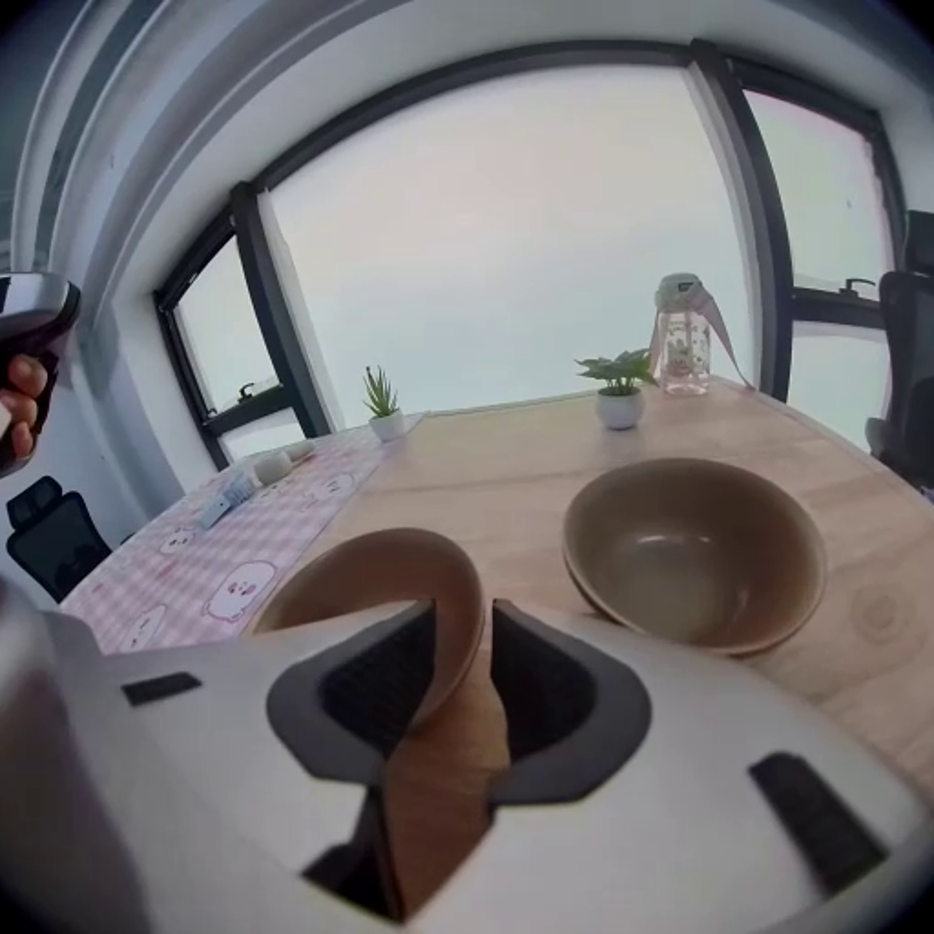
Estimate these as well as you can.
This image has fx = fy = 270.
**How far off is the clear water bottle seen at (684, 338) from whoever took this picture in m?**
0.319 m.

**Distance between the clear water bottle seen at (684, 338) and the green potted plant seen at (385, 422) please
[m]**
0.511 m.

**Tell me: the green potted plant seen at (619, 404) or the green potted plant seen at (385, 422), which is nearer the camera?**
The green potted plant seen at (619, 404).

